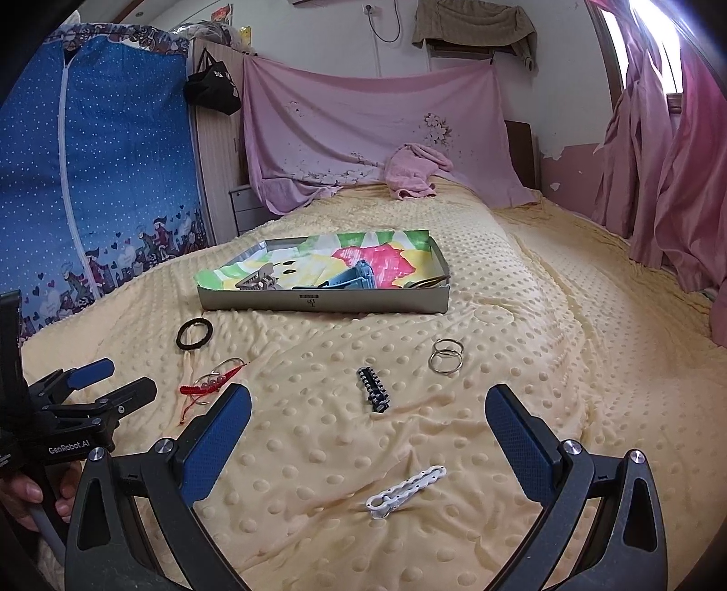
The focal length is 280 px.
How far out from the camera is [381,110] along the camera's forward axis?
1439mm

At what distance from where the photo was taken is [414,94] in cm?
138.1

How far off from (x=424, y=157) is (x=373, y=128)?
44.2 centimetres

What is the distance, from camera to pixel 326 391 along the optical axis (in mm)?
215

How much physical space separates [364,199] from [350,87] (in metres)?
0.97

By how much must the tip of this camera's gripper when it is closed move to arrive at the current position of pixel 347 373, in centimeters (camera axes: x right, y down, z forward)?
(-1.7, 2.1, 10.7)

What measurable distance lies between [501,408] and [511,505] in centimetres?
10.0

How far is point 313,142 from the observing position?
144.0cm

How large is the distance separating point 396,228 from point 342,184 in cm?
82.0

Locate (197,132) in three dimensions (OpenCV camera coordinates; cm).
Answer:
(-91.0, -94.4, 108.9)

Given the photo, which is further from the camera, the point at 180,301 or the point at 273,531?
the point at 180,301

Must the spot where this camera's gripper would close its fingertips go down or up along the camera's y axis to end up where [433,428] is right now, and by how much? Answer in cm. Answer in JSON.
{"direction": "down", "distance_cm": 5.0}

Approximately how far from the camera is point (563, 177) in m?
1.14

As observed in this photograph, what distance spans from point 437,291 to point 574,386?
0.21m

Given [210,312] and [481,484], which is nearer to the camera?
[481,484]

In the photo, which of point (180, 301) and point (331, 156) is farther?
point (331, 156)

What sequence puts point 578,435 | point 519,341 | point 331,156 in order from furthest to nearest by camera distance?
point 331,156 → point 519,341 → point 578,435

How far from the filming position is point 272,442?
16.8cm

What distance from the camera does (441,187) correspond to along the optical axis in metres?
1.17

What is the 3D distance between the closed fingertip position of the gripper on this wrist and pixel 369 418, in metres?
0.07

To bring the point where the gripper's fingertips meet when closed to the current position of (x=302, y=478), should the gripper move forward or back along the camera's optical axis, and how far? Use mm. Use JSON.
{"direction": "forward", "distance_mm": 21}

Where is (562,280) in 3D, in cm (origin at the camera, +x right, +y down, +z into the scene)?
(42.9, -5.8, 49.6)

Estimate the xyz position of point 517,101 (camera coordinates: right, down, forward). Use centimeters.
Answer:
(100.2, -135.7, 126.2)

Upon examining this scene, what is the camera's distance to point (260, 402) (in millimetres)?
210

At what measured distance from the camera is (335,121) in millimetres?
1470

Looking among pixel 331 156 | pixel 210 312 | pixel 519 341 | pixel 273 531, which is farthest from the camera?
pixel 331 156

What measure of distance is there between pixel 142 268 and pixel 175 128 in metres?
0.69
